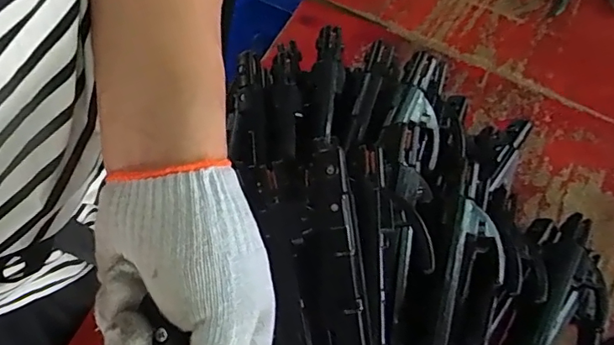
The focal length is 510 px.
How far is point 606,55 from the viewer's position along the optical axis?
87.5 cm

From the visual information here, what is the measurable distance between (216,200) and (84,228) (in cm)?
17.9

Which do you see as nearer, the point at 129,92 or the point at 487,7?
the point at 129,92

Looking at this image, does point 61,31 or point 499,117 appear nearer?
point 61,31

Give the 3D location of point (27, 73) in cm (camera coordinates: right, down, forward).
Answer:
(-14.0, -5.0, 24.1)

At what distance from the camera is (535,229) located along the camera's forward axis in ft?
2.038

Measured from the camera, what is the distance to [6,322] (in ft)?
1.297

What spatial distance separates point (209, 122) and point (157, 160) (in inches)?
1.25

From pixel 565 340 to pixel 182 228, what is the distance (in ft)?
1.837

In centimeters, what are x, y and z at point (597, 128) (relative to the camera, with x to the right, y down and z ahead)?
(39.0, -5.5, 77.7)

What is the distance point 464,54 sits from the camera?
0.808m

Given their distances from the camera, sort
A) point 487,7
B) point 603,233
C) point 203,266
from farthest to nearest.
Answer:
point 487,7
point 603,233
point 203,266

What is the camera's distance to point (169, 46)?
0.824 ft

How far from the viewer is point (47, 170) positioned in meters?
0.264

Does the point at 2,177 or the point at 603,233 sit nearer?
the point at 2,177

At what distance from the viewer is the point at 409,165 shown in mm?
541

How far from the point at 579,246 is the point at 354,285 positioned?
1.012 ft

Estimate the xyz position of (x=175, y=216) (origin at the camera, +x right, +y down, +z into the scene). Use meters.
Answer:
(-0.059, 0.019, 0.218)

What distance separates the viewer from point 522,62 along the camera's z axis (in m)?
0.818

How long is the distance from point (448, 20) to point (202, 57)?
657 millimetres

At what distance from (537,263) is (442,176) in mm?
134

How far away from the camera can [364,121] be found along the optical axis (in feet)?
1.935

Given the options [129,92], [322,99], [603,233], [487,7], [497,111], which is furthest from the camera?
[487,7]
